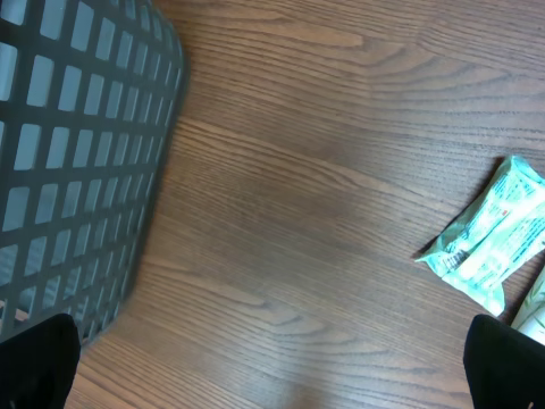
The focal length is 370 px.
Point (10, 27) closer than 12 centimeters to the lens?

no

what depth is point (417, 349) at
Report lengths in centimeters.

About 36.9 centimeters from the camera.

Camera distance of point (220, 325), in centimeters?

Roughly 41.6 centimeters from the viewpoint.

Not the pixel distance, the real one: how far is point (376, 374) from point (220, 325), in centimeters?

Close to 17.4 centimeters.

